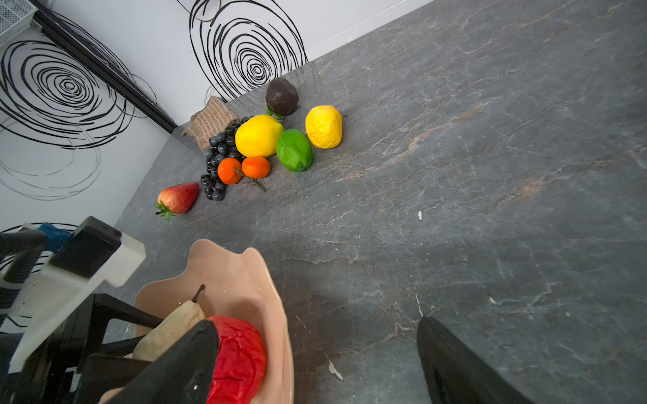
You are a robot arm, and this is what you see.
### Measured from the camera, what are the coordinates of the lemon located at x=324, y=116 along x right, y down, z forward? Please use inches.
(0.4, -4.0, 11.7)

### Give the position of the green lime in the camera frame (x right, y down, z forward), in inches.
(-1.2, -2.8, 12.2)

